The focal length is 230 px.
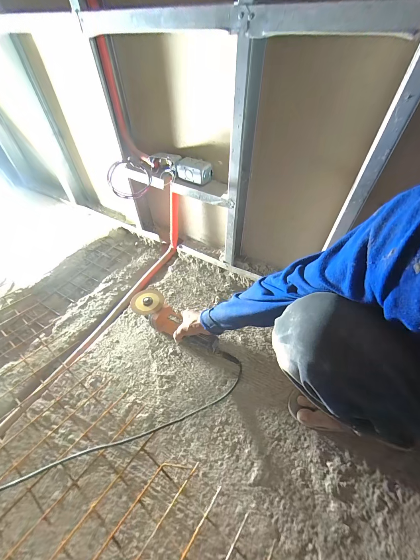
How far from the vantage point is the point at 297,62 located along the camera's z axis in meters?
0.392

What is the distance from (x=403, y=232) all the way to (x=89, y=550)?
68.6 cm

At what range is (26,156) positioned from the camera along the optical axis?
3.721 feet

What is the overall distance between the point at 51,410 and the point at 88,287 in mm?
394

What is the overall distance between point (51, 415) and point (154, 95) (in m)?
0.837

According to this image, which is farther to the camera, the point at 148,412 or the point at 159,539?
the point at 148,412

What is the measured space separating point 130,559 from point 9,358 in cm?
56.2

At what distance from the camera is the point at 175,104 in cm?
59.5

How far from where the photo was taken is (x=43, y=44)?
67.0 centimetres

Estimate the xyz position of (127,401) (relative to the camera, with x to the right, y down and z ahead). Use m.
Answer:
(-0.206, 0.303, 0.578)

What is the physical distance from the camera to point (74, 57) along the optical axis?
621 mm

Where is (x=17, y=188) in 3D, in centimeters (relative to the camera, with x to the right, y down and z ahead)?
(-103.7, -49.0, 124.8)

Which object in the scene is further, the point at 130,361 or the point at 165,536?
the point at 130,361

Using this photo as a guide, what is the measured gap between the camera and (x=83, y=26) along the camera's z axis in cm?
52.4

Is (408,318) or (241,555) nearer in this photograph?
(408,318)

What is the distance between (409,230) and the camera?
190mm

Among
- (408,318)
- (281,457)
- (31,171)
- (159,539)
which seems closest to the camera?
(408,318)

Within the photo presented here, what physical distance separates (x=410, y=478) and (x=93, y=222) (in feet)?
4.264

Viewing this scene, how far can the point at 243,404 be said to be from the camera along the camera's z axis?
22.40 inches

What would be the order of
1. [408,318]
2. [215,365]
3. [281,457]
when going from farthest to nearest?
[215,365], [281,457], [408,318]

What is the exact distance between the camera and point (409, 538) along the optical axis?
1.382 feet

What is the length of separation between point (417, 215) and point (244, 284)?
0.635 metres

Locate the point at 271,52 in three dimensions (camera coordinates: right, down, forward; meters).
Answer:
(0.098, -0.361, 0.367)
